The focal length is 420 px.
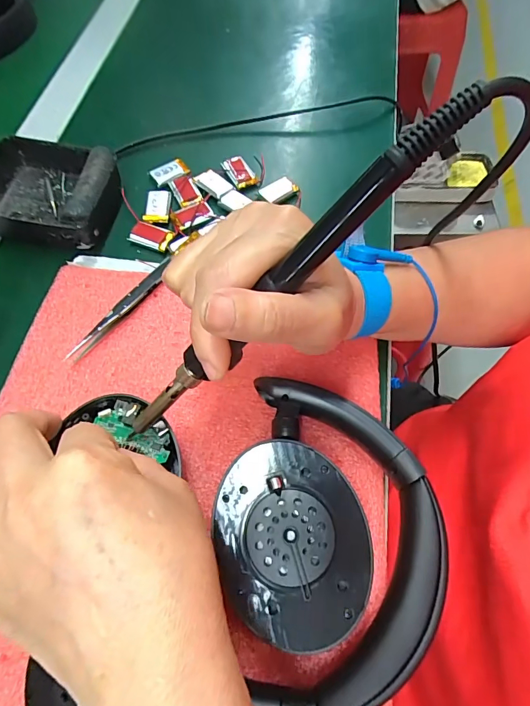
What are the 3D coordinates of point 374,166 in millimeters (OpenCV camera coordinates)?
(38, -65, 146)

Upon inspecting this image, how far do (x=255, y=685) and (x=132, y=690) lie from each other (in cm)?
8.5

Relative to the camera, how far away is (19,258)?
0.312 m

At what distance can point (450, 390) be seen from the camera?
0.548 meters

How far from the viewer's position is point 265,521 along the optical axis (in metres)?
0.199

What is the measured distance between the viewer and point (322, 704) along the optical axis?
174mm

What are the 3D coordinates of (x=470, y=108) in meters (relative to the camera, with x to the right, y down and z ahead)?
(0.066, -0.079, 0.135)

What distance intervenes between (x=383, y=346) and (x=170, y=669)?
0.209 metres

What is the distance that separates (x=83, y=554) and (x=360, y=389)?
179 millimetres

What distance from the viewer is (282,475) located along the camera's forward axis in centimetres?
20.8

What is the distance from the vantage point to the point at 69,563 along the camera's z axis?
0.438 feet

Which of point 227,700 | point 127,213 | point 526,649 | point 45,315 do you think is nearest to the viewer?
point 227,700

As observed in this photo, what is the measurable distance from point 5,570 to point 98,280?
7.99 inches

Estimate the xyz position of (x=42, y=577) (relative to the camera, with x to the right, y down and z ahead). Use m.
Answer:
(-0.071, 0.072, 0.133)

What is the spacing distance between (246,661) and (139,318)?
0.204 metres

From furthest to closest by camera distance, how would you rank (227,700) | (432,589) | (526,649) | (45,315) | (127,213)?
(127,213) > (45,315) > (432,589) > (526,649) > (227,700)

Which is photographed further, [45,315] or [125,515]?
[45,315]

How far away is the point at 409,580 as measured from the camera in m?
0.195

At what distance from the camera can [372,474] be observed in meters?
0.237

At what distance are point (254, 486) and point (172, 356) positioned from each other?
105mm

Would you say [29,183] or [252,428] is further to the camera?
[29,183]

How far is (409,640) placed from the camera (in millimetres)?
180

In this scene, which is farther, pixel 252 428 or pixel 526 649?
pixel 252 428
